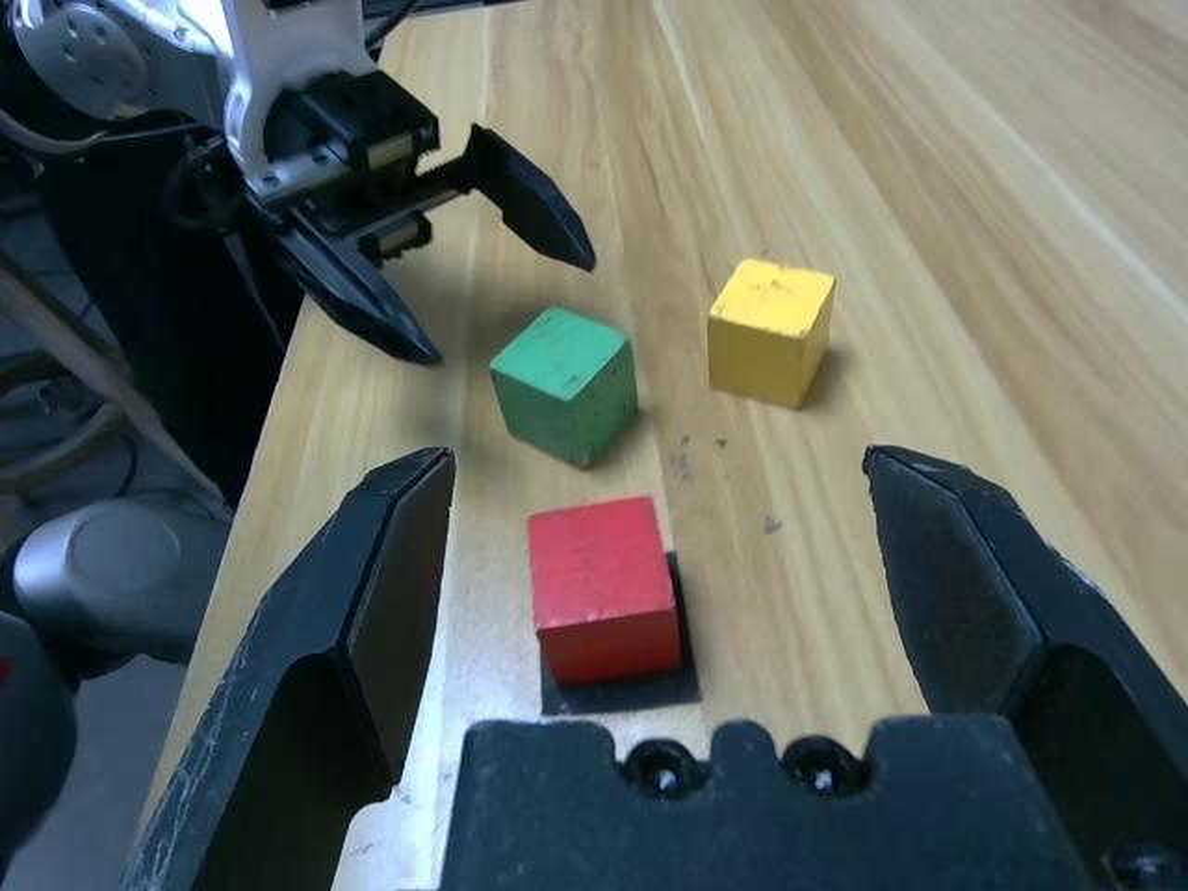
the red block seen at (604,598) measured width = 1.5 inches
the green block seen at (563,379) width across = 2.4 inches
the red block seen at (604,598) depth from viewpoint = 8.1 inches
